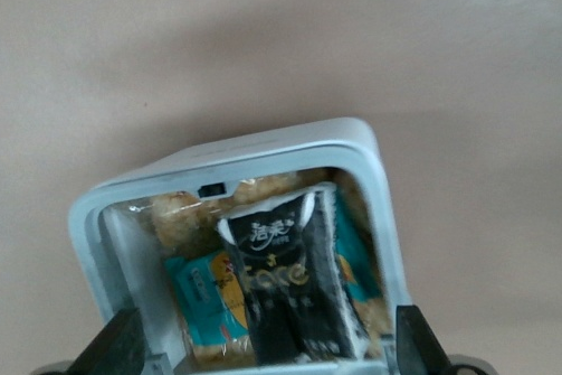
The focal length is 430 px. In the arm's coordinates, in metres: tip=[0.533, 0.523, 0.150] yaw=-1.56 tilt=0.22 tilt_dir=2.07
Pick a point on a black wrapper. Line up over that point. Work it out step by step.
Black wrapper: at (292, 278)
Where the gripper would land: (288, 274)
Gap right in the picture ≈ 0.002 m
Gap up in the picture ≈ -0.002 m
Picture right, in the arm's axes = (cos(yaw), sin(yaw)) = (cos(-1.56), sin(-1.56)) = (0.011, -1.000)
Picture up, in the arm's axes = (-sin(yaw), cos(yaw)) = (1.000, 0.011)
Move = gap right · picture right + gap up · picture up = 0.002 · (0.011, -1.000) + (-0.002) · (1.000, 0.011) = (-0.002, -0.002) m
Goal = tip + move = (0.533, 0.523) + (-0.002, -0.002) = (0.531, 0.521) m
Length of the move = √((-0.002)² + (-0.002)²) = 0.003 m
Lined up before moving (within 0.02 m)? 0.003 < 0.02, so yes
